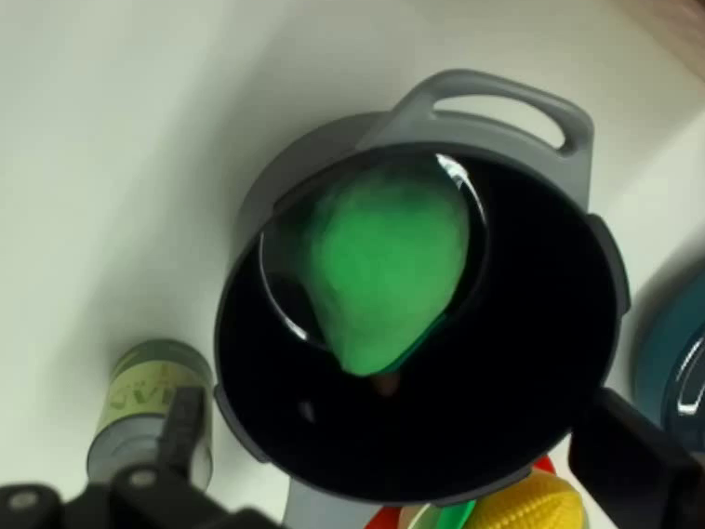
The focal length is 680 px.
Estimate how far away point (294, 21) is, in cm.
23.2
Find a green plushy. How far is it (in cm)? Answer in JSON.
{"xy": [389, 224], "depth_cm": 19.2}
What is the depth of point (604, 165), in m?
0.257
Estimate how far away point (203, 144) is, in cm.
24.6
